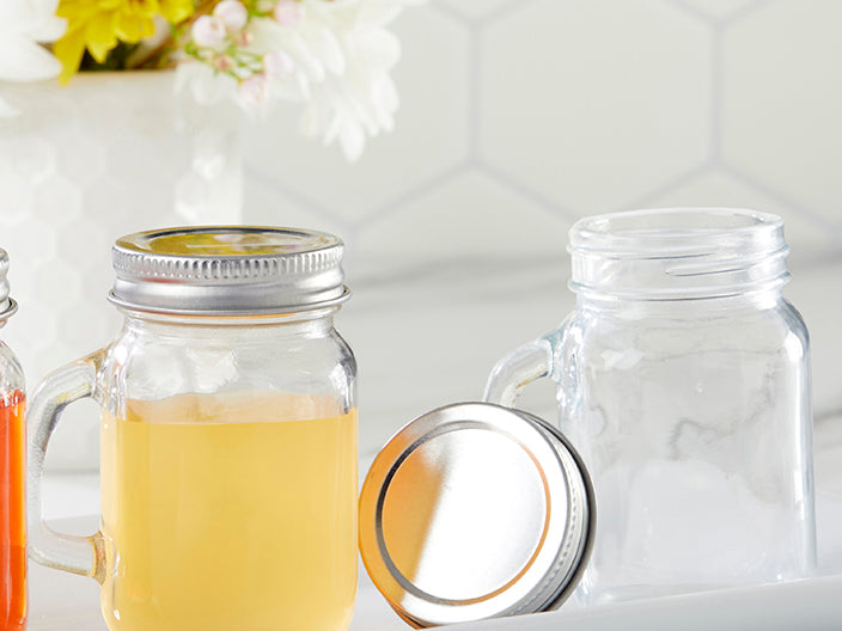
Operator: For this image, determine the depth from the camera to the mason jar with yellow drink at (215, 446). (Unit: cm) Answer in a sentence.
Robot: Looking through the camera, the mason jar with yellow drink at (215, 446) is about 54.9 centimeters away.
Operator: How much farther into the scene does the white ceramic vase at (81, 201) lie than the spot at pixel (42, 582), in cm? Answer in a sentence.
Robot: Measured from the camera, the white ceramic vase at (81, 201) sits behind the spot at pixel (42, 582) by 11.5 centimeters.
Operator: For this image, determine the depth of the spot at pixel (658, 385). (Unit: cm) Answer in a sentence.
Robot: From the lens, the spot at pixel (658, 385) is about 59.2 centimeters away.
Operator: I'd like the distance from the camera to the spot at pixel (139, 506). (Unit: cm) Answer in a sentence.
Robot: The depth of the spot at pixel (139, 506) is 55.6 centimeters.
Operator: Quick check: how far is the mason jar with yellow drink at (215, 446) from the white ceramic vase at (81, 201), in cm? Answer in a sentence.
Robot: Between the mason jar with yellow drink at (215, 446) and the white ceramic vase at (81, 201), the distance is 19.4 centimeters.
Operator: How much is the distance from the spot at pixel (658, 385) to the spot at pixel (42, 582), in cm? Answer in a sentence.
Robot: As the crow flies, the spot at pixel (658, 385) to the spot at pixel (42, 582) is 14.5 centimeters.
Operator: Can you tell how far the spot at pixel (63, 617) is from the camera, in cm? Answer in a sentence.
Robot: The z-distance from the camera to the spot at pixel (63, 617) is 59.7 centimeters.
